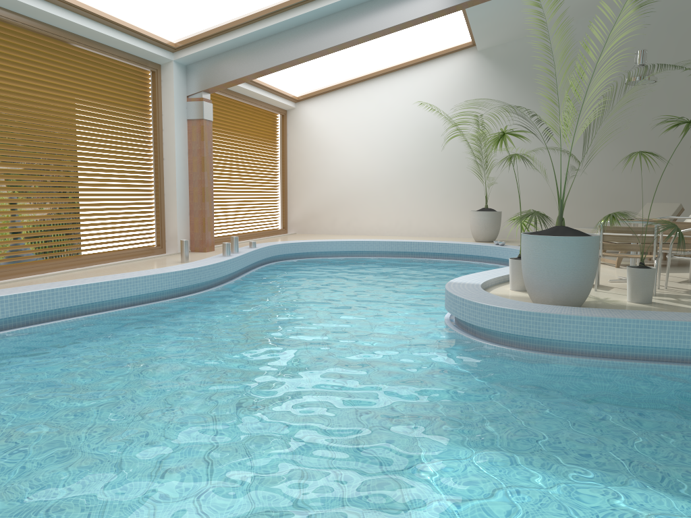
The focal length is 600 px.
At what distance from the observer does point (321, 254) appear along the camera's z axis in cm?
1170

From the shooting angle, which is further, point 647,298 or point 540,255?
point 647,298

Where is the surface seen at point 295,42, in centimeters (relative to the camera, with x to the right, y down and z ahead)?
(-77, -334, 921)

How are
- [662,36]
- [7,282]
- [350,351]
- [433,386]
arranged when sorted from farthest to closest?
[662,36] → [7,282] → [350,351] → [433,386]

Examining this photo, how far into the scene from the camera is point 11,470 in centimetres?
269

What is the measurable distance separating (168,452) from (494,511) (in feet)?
5.03

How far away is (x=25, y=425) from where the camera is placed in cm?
321

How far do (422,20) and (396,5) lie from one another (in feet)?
1.43

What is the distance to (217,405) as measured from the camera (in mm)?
3532

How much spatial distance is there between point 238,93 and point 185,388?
9.32 metres

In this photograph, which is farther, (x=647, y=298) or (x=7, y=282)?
(x=7, y=282)

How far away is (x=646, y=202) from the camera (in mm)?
12569

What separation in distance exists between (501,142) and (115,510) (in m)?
5.39

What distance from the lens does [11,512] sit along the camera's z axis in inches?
91.8

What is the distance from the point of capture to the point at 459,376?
4106mm

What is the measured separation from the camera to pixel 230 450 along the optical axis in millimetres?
2911

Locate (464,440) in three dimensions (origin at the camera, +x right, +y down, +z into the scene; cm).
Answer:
(60, 92, 304)

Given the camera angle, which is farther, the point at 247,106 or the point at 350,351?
the point at 247,106

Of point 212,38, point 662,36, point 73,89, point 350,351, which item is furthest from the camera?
point 662,36

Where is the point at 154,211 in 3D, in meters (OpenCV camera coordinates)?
(-3.11, -0.78, 9.78)

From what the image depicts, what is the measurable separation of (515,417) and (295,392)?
133 cm

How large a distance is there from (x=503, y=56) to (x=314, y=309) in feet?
29.9

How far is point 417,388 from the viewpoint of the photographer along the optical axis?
12.7 ft
